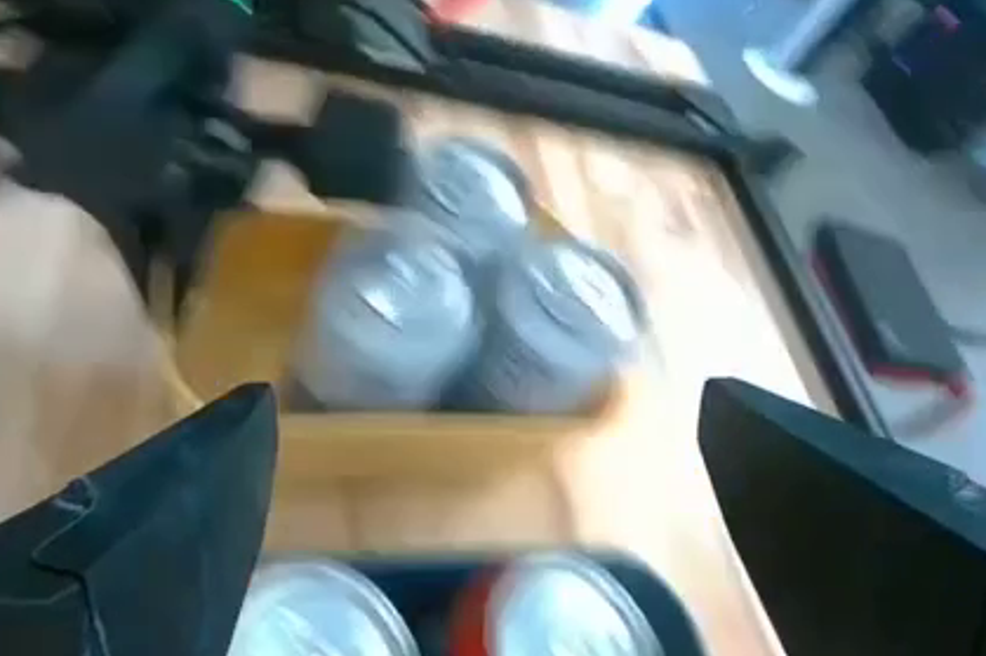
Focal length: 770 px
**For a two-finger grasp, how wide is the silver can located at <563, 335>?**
2.2 in.

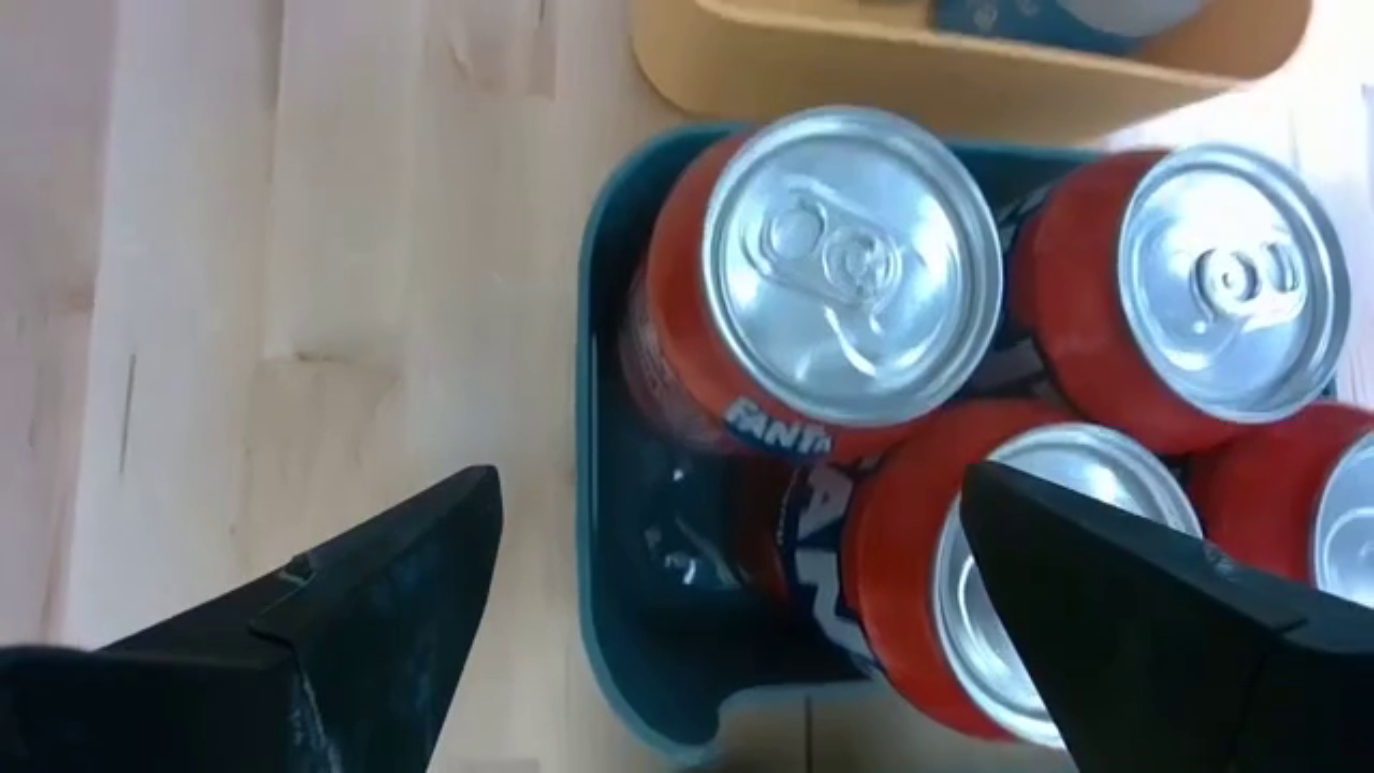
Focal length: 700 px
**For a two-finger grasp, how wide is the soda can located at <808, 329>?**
2.5 in.

